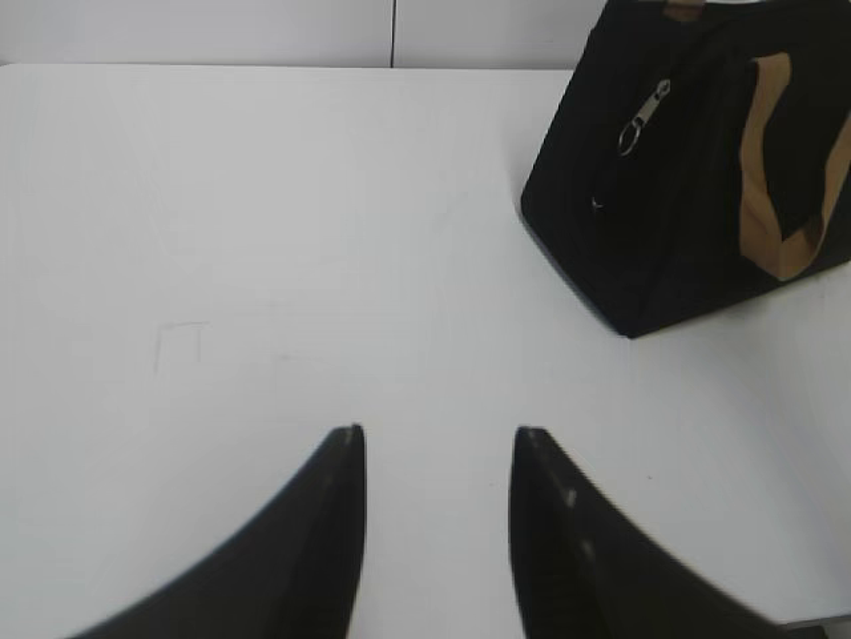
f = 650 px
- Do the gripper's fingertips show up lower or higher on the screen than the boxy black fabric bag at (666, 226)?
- lower
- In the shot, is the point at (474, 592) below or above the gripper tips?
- below
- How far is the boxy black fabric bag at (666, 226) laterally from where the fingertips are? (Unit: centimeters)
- right: 11.3 centimeters
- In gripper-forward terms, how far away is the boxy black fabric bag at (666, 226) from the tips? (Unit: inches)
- 8.4 inches
